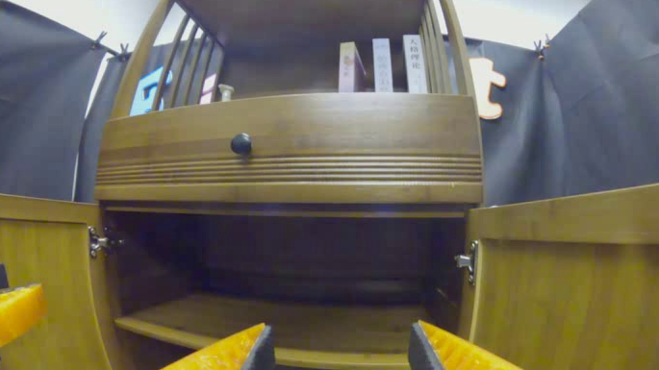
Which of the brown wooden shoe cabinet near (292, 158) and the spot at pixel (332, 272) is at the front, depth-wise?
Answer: brown wooden shoe cabinet near (292, 158)
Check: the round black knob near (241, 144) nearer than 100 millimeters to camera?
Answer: no
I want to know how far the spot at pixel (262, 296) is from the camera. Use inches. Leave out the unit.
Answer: 23.6
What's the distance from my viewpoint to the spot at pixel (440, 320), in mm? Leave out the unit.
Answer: 402
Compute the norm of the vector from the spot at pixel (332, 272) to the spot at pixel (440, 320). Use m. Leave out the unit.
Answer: 0.259
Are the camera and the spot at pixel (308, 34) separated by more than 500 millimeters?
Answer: yes
